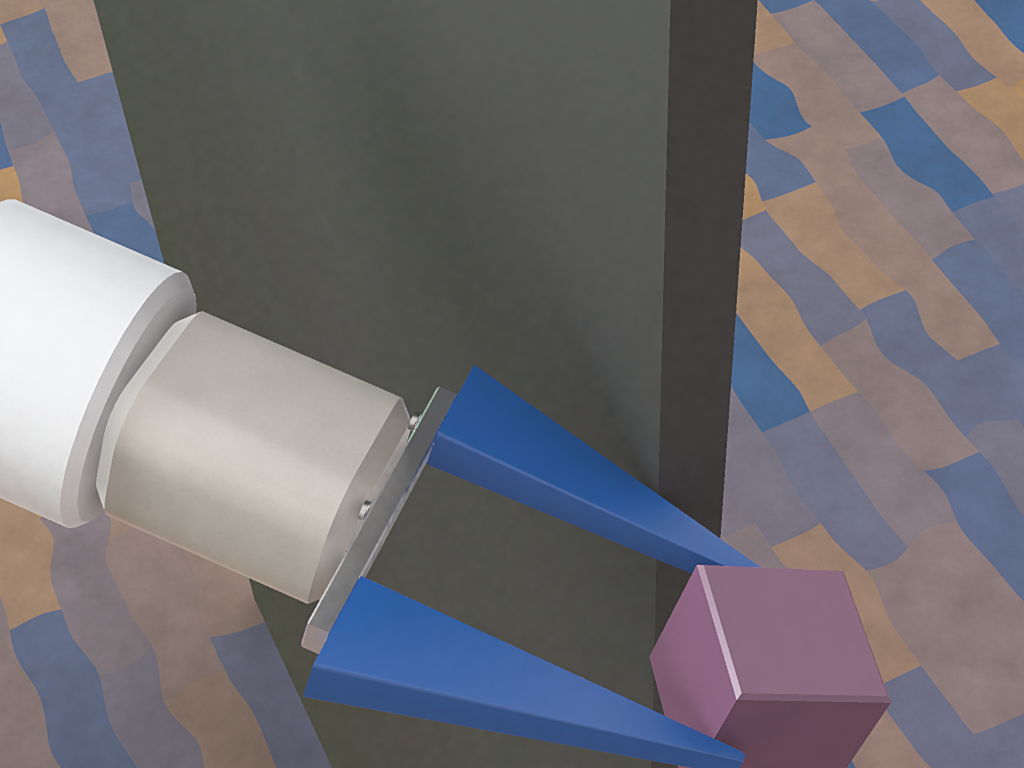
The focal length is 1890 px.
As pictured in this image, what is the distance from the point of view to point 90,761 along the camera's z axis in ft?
5.594

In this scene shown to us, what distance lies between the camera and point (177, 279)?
0.462 m

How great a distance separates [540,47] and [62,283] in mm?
126

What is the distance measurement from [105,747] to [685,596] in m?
1.347

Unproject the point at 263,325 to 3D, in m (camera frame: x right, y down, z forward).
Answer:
(-0.140, -0.033, 1.066)

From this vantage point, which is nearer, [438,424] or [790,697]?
[790,697]

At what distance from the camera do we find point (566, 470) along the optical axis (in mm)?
486

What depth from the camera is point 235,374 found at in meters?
0.455

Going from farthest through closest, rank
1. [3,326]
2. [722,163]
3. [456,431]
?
1. [456,431]
2. [3,326]
3. [722,163]

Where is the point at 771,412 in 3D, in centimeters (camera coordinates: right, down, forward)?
(26.5, 2.9, 192.9)

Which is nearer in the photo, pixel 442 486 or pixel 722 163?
pixel 722 163

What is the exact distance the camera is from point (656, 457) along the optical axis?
1.580 ft

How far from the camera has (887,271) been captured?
2.047 m

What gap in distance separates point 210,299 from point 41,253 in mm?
814

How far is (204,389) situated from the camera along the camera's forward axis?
449 mm

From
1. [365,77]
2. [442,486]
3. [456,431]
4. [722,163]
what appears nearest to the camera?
[722,163]

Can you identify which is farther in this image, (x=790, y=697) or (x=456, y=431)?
(x=456, y=431)

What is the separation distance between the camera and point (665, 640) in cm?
47.1

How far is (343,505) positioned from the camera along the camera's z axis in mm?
440

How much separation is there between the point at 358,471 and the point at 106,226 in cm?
176.5

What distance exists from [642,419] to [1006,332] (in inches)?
62.24

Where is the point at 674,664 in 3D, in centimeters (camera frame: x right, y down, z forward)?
(4.0, 6.9, 46.5)

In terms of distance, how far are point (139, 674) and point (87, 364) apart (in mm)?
1376
